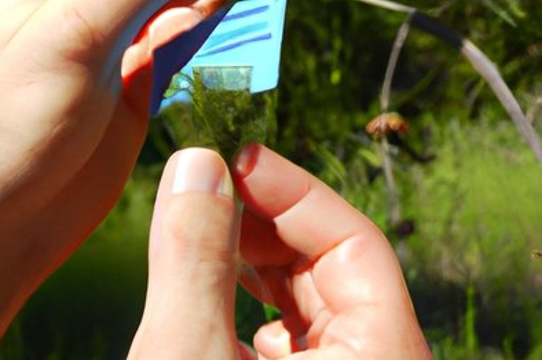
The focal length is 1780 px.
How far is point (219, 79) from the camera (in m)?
0.557
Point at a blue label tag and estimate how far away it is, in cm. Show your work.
Position in the image: (227, 50)
Edges: (153, 85), (284, 21)
Size in the image = √((284 - 153)² + (85 - 21)²) = 146 px
Physical size ≈ 4.6 cm
Depth = focal length · physical size / size in the image = 1780 · 4.6 / 146 = 56.1 cm
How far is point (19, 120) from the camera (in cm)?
55.7
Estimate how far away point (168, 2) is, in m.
0.552
